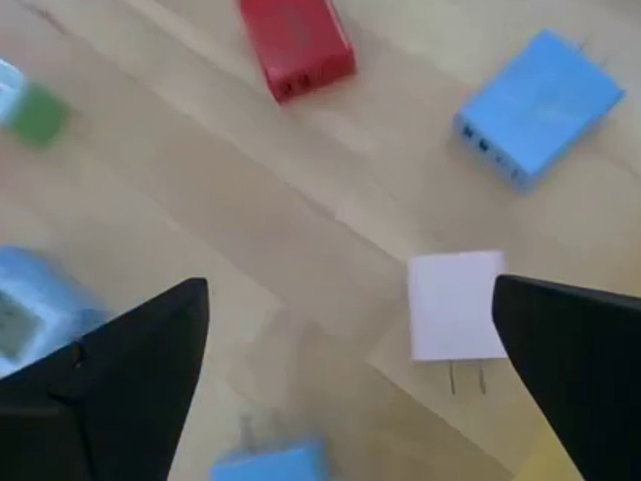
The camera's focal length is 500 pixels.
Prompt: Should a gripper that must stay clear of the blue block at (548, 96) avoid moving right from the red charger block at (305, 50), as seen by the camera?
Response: yes

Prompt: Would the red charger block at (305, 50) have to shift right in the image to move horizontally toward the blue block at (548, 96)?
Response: yes

